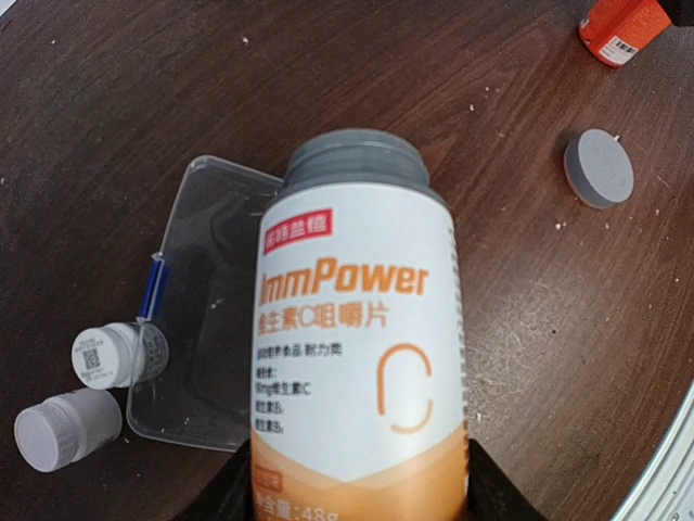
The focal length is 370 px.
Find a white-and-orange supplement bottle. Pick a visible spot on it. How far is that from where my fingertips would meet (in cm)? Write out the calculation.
Where the fingertips would meet: pixel (360, 460), depth ≈ 9.3 cm
White-and-orange supplement bottle: pixel (360, 433), depth ≈ 6.0 cm
Forward = object depth - fingertip depth = 6.0 - 9.3 = -3.3 cm
Right of the fingertips ≈ 0.0 cm
Down from the fingertips ≈ -2.5 cm
Total distance = √(forward² + right² + down²) = √((-3.3)² + 0.0² + (-2.5)²) = 4.1 cm
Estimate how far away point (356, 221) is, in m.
0.072
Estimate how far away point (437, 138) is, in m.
0.199
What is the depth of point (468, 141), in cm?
20.1
